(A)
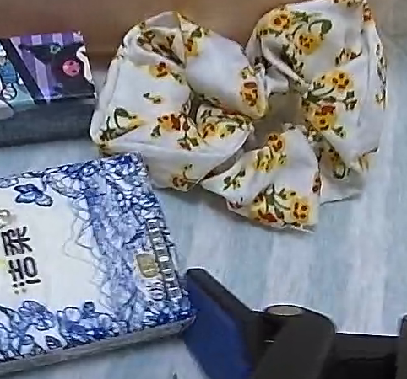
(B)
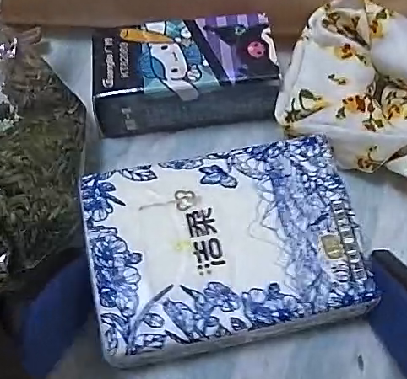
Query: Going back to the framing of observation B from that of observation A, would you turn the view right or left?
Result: left
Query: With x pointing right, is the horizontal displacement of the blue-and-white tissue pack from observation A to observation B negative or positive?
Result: positive
